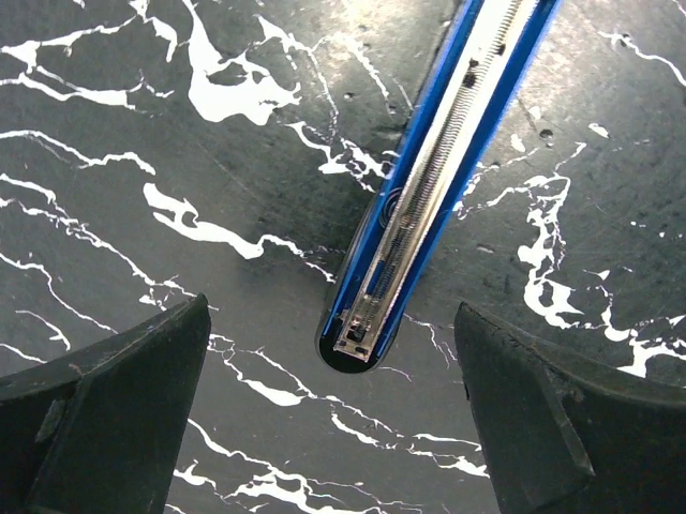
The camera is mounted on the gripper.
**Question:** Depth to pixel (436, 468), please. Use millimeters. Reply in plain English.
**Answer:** Measured from the camera, pixel (436, 468) is 203 mm away.

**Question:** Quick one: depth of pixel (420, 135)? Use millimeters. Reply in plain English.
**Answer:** From the look of it, pixel (420, 135) is 131 mm from the camera.

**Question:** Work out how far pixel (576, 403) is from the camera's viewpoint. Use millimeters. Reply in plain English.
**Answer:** Seen from the camera, pixel (576, 403) lies at a depth of 73 mm.

